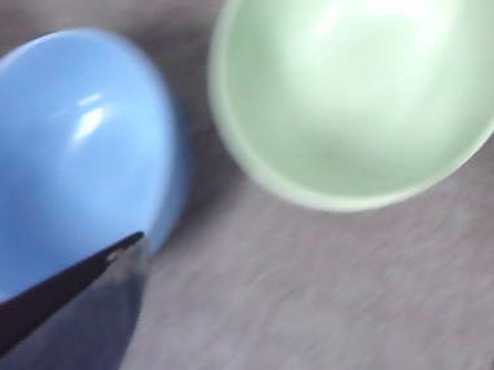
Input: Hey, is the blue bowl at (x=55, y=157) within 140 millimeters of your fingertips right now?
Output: no
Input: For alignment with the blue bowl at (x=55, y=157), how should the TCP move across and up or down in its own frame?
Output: 159 millimeters to the left; 62 millimeters down
